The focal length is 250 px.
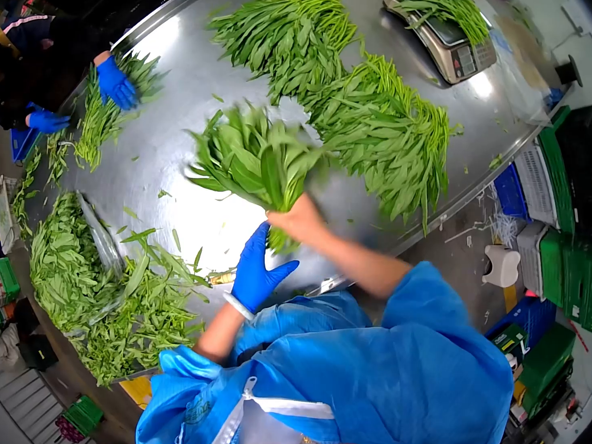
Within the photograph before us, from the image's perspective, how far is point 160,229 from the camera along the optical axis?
0.63 meters

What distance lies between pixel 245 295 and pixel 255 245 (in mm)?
90

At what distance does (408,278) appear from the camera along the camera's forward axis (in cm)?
35.6

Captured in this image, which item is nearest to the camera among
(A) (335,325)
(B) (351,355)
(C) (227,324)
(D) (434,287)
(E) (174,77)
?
(B) (351,355)

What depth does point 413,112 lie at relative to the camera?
0.59 m

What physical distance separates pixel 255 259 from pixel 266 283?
0.04m

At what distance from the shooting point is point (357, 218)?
61.9 cm

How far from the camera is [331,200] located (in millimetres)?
617

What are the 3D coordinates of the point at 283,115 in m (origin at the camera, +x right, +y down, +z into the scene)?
(-0.028, -0.276, 0.602)

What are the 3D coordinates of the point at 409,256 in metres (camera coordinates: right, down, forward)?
(0.643, 0.193, 1.293)

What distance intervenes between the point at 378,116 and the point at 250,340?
53.5 centimetres

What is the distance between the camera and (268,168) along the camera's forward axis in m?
0.33

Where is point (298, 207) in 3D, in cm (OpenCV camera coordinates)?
(0.4, -2.2, 38.4)

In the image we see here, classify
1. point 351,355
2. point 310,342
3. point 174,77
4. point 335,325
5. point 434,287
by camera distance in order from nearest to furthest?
1. point 351,355
2. point 310,342
3. point 434,287
4. point 335,325
5. point 174,77

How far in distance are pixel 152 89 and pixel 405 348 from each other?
0.83m

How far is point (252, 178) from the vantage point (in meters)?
0.33

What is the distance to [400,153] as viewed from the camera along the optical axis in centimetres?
53.5

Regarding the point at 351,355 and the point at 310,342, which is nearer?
the point at 351,355

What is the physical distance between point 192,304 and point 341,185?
1.747 feet

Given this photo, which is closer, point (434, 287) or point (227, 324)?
point (434, 287)

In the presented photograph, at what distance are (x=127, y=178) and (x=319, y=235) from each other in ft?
2.01

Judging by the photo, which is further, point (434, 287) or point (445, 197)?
point (445, 197)

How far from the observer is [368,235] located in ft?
2.07
